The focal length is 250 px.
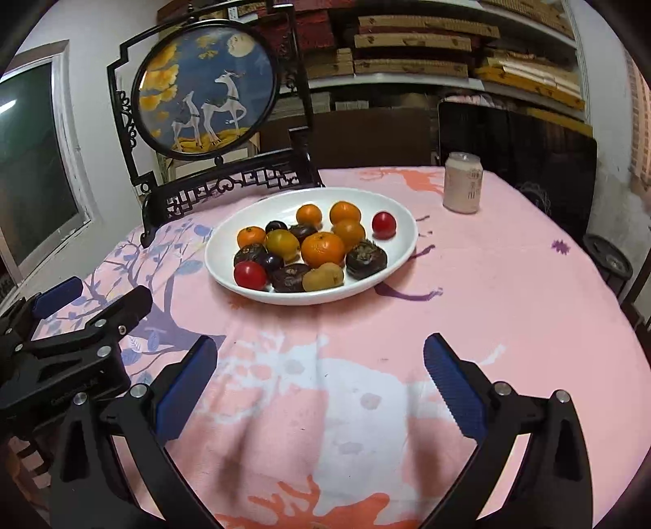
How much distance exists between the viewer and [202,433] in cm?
13.7

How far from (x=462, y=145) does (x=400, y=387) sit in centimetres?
107.5

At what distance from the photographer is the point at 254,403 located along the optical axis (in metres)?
0.16

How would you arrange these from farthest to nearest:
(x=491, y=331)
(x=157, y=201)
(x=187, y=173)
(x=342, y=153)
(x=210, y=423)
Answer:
(x=187, y=173), (x=342, y=153), (x=157, y=201), (x=491, y=331), (x=210, y=423)

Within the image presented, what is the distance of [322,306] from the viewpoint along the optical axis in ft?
0.76

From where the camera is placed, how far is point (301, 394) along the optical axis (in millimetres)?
163

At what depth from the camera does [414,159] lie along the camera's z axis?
1.02 metres

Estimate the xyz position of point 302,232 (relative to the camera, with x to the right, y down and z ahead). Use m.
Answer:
(-0.023, -0.040, 0.294)

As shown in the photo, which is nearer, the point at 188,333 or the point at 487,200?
the point at 188,333

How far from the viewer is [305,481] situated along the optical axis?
0.11 metres

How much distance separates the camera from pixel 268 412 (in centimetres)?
15.3

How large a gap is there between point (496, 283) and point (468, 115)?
37.51 inches

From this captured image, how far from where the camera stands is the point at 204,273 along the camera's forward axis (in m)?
0.30

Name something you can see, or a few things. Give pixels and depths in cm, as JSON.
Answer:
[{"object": "desk", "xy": [509, 285], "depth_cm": 20.9}, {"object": "can", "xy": [463, 182], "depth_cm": 32.4}, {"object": "round deer screen", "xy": [208, 88], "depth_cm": 35.4}, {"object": "white plate", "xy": [220, 261], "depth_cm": 28.3}]

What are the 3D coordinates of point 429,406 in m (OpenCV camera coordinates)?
(0.073, 0.095, 0.139)

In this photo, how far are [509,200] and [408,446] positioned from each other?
45.7 cm

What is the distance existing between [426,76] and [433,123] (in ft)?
0.77

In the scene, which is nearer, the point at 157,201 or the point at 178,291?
the point at 178,291
